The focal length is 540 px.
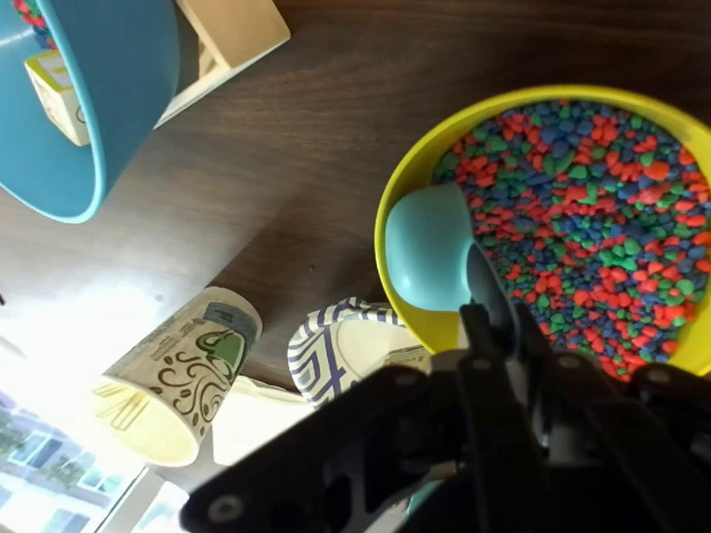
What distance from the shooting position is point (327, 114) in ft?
1.083

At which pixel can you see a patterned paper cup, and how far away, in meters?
(197, 363), 0.395 meters

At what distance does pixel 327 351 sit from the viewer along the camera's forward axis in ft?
1.427

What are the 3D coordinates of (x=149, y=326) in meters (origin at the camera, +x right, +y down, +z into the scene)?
(-0.201, 0.059, 0.552)

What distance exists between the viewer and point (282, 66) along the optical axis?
32.2 cm

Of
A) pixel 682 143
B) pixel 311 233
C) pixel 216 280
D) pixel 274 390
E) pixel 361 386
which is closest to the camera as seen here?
pixel 361 386

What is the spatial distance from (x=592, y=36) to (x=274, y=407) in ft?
1.371

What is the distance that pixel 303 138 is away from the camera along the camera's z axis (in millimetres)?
348

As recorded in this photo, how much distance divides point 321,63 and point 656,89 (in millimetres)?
177

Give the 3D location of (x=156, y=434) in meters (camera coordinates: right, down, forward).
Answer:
(-0.131, 0.112, 0.373)

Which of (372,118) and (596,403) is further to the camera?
(372,118)

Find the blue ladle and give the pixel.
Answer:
(429, 249)

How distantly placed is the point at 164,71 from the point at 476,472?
206mm

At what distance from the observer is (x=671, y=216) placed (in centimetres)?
25.9

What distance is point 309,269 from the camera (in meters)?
0.417

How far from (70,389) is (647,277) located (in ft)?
2.233

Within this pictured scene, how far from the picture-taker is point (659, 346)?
28.7cm

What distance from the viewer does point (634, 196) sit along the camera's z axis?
258 mm

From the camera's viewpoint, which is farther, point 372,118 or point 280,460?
point 372,118
